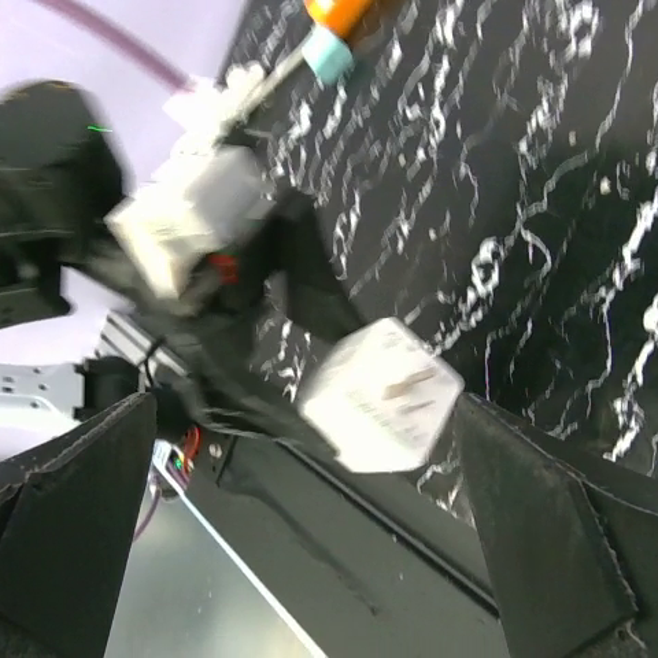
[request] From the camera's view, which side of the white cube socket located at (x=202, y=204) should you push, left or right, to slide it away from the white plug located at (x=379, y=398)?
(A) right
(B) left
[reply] (A) right
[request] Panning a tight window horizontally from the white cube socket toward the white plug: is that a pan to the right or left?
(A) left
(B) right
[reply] (B) right
